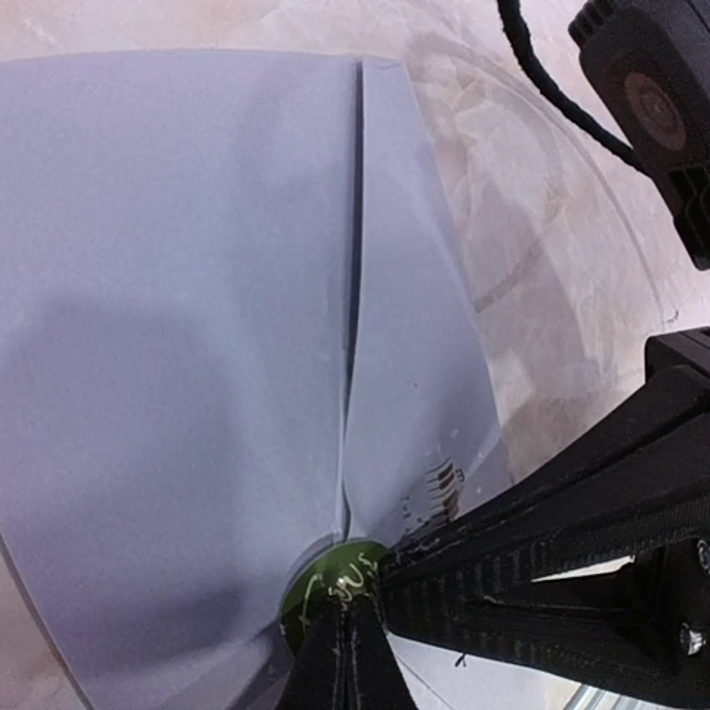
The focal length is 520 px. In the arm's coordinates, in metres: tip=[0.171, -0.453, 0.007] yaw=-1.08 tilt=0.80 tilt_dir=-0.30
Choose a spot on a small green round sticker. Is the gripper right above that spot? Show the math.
Small green round sticker: at (327, 577)
Spot straight below the gripper: (333, 610)
Gap right in the image: about -0.002 m
Gap up in the image: about 0.008 m
Image right, in the arm's axes = (cos(yaw), sin(yaw)) = (cos(-1.08), sin(-1.08)) = (0.471, -0.882)
Image up, in the arm's axes = (-sin(yaw), cos(yaw)) = (0.882, 0.471)
Move = gap right * image right + gap up * image up = -0.002 * (0.471, -0.882) + 0.008 * (0.882, 0.471) = (0.006, 0.006) m
Goal = tip + move = (0.171, -0.453) + (0.006, 0.006) = (0.177, -0.447) m
Length of the move = sqrt(0.006^2 + 0.006^2) = 0.008 m
Lined up (within 0.02 m)? 0.008 < 0.02, so yes
